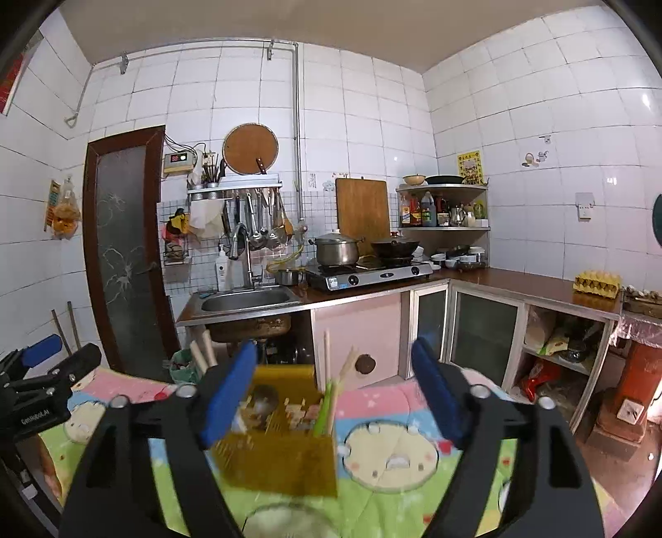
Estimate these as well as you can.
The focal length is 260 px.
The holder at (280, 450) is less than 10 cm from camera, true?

No.

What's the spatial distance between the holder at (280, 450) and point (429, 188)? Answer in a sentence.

The estimated distance from point (429, 188) to the holder at (280, 450) is 1946 mm.

